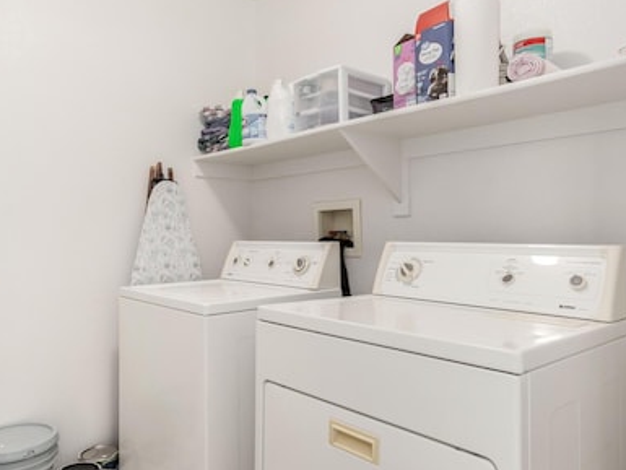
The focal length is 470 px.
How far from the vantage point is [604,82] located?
1.23 meters

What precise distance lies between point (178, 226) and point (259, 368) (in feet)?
3.55

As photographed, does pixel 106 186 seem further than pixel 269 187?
No

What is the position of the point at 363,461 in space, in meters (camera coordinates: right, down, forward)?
(0.11, 0.50, 1.06)

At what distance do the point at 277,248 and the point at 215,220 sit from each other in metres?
0.56

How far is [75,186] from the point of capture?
194 cm

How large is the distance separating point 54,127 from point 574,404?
201cm

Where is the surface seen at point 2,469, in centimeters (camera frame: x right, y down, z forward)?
(-108, 81, 154)

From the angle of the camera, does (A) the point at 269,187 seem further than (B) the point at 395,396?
Yes

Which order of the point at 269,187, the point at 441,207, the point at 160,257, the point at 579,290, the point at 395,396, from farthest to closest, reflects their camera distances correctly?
the point at 269,187
the point at 160,257
the point at 441,207
the point at 579,290
the point at 395,396

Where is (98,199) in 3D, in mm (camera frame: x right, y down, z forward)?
(-970, -161, 2012)

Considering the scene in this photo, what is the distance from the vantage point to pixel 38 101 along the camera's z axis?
1844mm

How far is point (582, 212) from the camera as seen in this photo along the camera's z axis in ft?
4.77

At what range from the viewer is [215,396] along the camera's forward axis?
146 centimetres

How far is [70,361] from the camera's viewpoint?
1.93m

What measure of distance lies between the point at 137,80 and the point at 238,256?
0.98 meters

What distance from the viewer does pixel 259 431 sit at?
1322mm

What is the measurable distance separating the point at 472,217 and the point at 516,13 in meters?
0.68

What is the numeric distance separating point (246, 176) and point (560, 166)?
158 centimetres

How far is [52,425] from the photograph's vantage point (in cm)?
187

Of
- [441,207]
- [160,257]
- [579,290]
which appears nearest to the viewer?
[579,290]

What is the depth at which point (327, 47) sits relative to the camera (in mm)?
2225

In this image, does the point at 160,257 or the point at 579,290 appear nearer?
the point at 579,290
